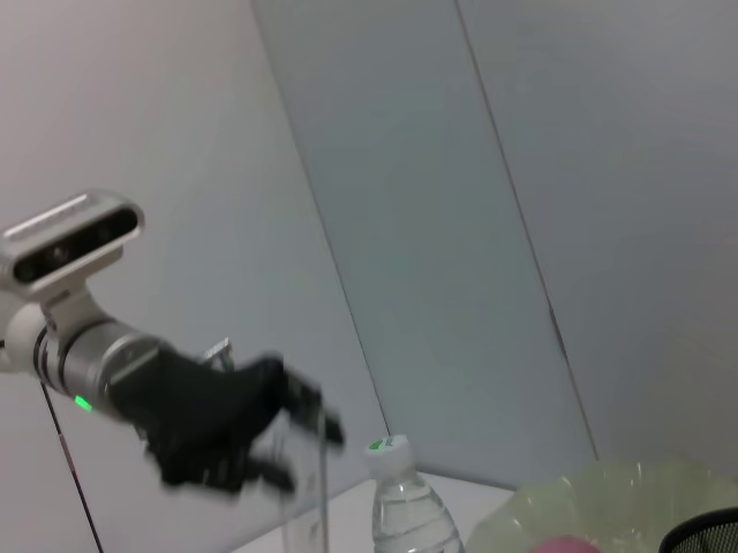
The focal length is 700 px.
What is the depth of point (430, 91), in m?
0.722
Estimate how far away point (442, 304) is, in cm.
80.9
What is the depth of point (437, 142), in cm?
73.6
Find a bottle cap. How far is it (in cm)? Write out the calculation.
Pixel: (388, 455)
Opposite edges: (368, 465), (409, 449)
Size in pixels = √((409 − 368)² + (465 − 449)²) = 44 px
Physical size ≈ 2.9 cm
Distance = focal length × physical size / size in pixels = 700 × 2.9 / 44 = 46.1 cm
